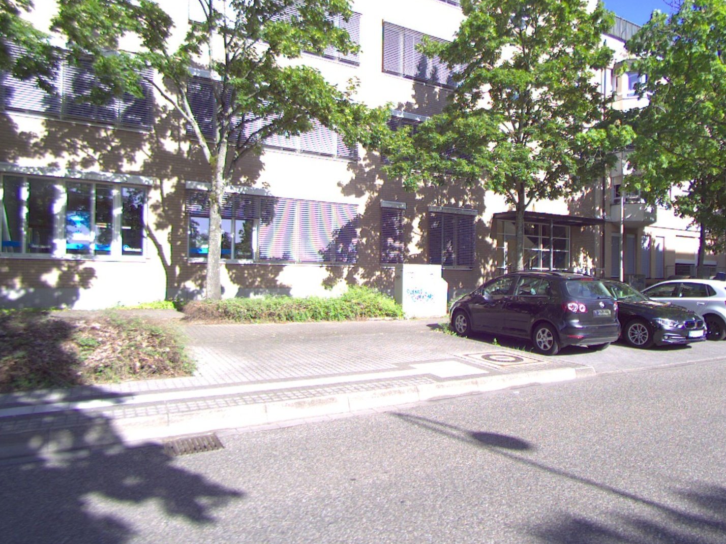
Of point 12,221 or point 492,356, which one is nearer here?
point 492,356

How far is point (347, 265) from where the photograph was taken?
19855 millimetres

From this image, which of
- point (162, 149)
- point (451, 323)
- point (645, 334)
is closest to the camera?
point (645, 334)

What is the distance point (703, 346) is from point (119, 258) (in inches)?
638

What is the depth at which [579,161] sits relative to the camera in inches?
689

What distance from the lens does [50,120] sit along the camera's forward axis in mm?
15286

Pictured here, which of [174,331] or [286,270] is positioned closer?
[174,331]

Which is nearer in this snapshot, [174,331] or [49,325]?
[49,325]

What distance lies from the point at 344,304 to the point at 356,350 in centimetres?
559

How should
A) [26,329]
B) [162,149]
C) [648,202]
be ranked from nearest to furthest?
1. [26,329]
2. [162,149]
3. [648,202]

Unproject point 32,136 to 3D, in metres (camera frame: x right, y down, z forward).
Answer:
(-9.64, -3.82, 15.06)

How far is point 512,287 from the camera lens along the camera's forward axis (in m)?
10.6

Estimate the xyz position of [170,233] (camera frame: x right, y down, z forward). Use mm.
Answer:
(-6337, -1210, 16853)

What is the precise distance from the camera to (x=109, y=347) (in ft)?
21.9

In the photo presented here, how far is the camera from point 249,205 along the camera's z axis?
58.8ft

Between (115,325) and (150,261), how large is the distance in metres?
10.1

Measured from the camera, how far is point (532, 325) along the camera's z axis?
9.92 meters

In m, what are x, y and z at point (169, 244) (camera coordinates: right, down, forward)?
(-6.37, -0.88, 16.86)

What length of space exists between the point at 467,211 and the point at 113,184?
46.3 ft

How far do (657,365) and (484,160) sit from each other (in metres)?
8.37

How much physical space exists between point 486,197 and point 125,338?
62.8 ft

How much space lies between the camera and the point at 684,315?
1057 centimetres

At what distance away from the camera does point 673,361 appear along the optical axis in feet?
29.5
